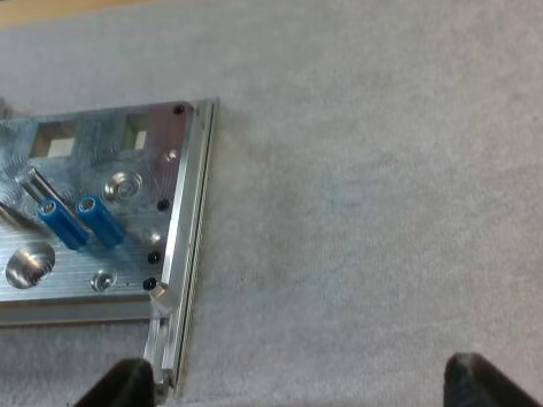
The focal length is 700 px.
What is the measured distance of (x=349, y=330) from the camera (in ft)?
1.677

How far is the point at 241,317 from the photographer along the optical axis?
0.534m

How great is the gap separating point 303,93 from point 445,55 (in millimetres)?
131

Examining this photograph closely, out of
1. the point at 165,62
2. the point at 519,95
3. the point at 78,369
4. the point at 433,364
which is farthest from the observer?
the point at 165,62

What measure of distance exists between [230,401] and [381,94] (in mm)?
298

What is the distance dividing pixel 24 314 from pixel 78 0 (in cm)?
40.5

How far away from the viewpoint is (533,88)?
595 mm

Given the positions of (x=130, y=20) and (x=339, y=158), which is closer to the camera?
(x=339, y=158)

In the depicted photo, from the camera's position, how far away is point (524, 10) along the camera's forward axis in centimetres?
64.2

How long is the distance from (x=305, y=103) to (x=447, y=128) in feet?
0.419

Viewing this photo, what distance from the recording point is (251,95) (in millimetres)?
655

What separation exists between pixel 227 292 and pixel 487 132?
250 mm

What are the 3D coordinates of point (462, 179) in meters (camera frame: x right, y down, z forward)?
(0.152, -0.019, 0.561)

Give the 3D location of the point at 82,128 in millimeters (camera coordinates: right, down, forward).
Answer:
(-162, -64, 595)

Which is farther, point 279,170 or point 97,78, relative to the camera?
point 97,78

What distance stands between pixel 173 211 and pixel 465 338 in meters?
0.231

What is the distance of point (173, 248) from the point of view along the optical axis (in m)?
0.515

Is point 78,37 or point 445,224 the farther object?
point 78,37

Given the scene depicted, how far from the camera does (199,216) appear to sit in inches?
22.82

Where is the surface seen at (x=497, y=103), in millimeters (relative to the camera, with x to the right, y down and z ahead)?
(190, -84, 594)

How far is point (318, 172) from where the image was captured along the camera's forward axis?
59.3cm

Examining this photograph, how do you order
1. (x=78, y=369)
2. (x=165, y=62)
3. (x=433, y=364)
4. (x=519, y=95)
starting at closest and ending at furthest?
(x=433, y=364), (x=78, y=369), (x=519, y=95), (x=165, y=62)

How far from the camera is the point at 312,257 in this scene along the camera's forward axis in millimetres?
550
